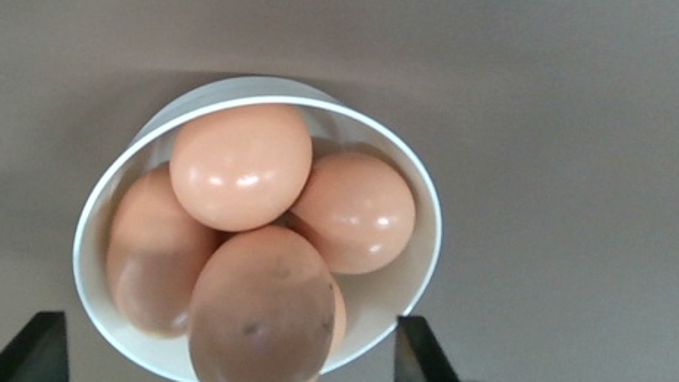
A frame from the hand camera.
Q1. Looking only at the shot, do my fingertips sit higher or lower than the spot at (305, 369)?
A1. higher

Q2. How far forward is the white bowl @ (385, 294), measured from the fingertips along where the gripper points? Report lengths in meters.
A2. about 0.038 meters

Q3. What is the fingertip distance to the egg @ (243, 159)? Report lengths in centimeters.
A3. about 4.9 centimeters

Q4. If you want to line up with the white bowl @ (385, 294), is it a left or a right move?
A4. right

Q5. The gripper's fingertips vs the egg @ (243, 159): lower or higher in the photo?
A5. lower

